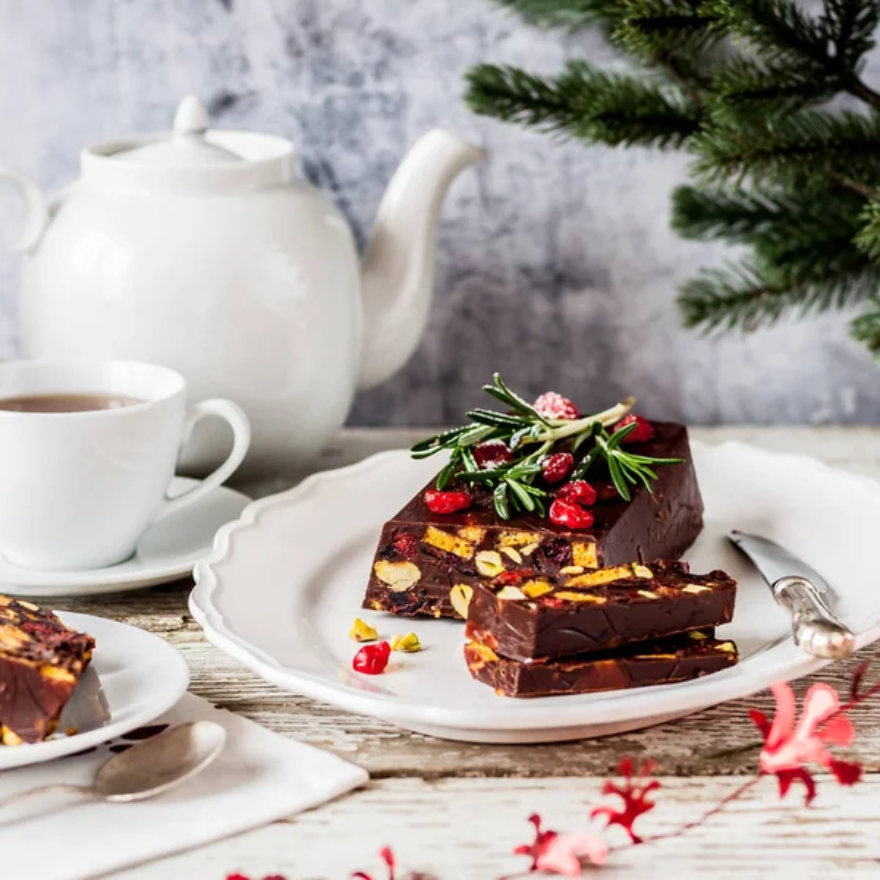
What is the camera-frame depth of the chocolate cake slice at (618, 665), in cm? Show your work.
Edge pixels: (468, 669), (738, 658)
Actual size across the view ≈ 9.8 cm
Apparent size = √((738 − 468)² + (669 − 658)²) = 270 px
Focal length ≈ 2460 px
Distance = focal length × actual size / apparent size = 2460 × 9.8 / 270 = 89.3 cm
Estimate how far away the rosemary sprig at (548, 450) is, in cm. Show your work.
Edge pixels: (440, 433), (686, 463)
Actual size across the view ≈ 10.3 cm
Apparent size = √((686 − 440)² + (463 − 433)²) = 248 px
Distance = focal length × actual size / apparent size = 2460 × 10.3 / 248 = 102.2 cm
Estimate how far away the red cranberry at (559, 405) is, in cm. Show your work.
Edge pixels: (537, 397), (578, 417)
Actual size across the view ≈ 2.0 cm
Apparent size = √((578 − 537)² + (417 − 397)²) = 46 px
Distance = focal length × actual size / apparent size = 2460 × 2.0 / 46 = 107.0 cm
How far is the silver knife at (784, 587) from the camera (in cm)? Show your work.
Edge pixels: (761, 536), (840, 658)
Actual size across the view ≈ 5.6 cm
Apparent size = √((840 − 761)² + (658 − 536)²) = 145 px
Distance = focal length × actual size / apparent size = 2460 × 5.6 / 145 = 95.0 cm
